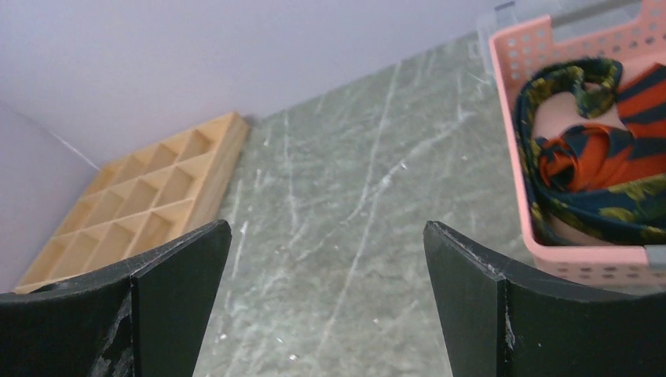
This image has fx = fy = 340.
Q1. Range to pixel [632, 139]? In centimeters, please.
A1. Approx. 27.8 centimeters.

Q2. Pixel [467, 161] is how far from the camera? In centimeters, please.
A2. Approx. 41.0 centimeters.

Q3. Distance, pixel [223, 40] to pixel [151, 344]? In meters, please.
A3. Approx. 0.615 meters.

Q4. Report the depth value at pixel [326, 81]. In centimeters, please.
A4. Approx. 65.5 centimeters.

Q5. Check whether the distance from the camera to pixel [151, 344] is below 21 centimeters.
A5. Yes.

